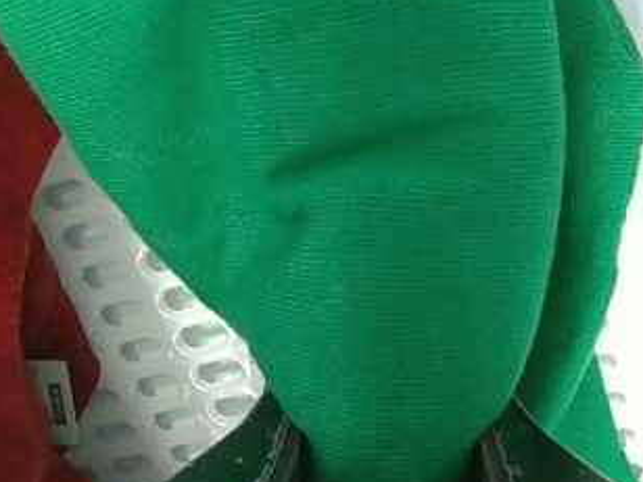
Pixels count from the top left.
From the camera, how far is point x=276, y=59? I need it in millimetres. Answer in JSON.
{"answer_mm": 98}
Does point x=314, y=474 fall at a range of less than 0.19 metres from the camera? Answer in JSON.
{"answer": true}
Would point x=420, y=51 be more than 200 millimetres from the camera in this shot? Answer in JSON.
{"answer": false}
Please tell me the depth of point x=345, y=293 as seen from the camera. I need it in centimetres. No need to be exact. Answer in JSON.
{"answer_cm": 10}
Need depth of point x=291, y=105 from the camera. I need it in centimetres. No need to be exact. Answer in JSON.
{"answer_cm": 10}
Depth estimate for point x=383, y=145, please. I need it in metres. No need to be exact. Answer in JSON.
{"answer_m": 0.10}
